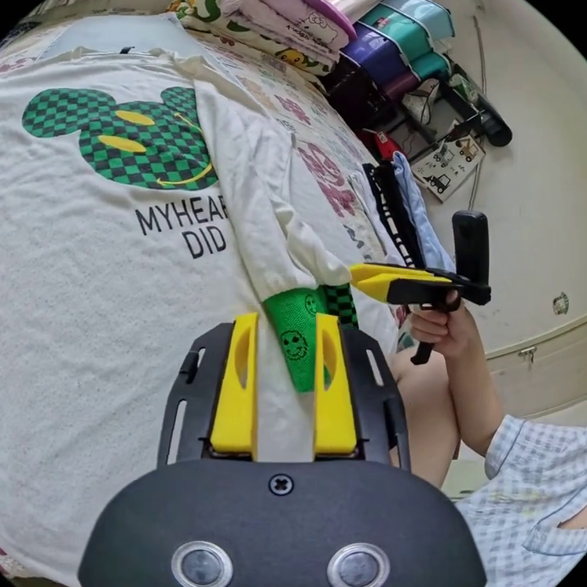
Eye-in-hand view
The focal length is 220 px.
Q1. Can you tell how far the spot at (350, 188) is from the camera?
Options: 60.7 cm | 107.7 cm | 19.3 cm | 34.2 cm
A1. 60.7 cm

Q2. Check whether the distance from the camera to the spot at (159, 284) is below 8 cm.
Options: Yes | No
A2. No

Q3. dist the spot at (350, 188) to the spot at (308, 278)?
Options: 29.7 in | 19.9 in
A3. 19.9 in

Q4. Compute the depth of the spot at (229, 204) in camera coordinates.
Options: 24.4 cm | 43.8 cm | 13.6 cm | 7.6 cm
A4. 24.4 cm

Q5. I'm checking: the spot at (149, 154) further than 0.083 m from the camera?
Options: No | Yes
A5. Yes

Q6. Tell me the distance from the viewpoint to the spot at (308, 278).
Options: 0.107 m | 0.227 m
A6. 0.227 m

